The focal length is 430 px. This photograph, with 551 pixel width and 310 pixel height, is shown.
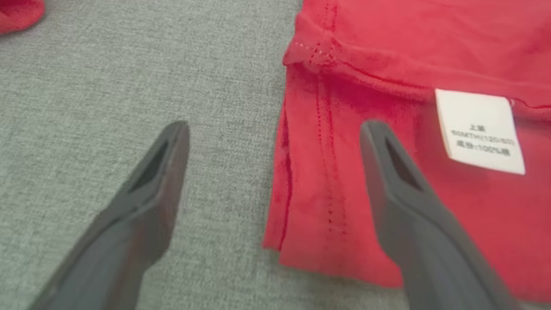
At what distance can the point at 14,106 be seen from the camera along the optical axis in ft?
0.548

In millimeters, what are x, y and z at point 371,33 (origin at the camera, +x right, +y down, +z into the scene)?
(49, -62, 211)

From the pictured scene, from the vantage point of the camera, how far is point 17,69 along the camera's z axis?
0.179 meters

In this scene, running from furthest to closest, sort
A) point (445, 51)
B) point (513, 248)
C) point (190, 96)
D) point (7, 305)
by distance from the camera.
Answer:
point (445, 51)
point (190, 96)
point (513, 248)
point (7, 305)

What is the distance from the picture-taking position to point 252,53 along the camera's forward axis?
199 mm

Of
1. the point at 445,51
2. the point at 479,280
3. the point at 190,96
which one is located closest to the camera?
the point at 479,280

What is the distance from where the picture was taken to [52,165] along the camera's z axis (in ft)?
0.501

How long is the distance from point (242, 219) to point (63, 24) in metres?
0.138

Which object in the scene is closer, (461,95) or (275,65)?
(461,95)

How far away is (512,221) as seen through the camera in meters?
0.155

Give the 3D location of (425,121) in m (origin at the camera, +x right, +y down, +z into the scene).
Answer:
(0.064, -0.014, 0.179)

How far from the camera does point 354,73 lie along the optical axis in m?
0.173

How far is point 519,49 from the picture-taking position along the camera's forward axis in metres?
0.215

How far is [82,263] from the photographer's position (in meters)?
0.071

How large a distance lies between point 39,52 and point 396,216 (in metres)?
0.176

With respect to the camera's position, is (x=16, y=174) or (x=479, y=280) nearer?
(x=479, y=280)

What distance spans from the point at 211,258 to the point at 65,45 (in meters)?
0.125

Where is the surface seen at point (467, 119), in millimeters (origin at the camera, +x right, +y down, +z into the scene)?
(69, -13, 151)

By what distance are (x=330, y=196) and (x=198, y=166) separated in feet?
0.164

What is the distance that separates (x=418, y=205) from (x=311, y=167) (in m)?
0.073

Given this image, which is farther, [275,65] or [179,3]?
[179,3]

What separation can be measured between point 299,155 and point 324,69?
1.72 inches

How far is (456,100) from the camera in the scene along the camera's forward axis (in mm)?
157
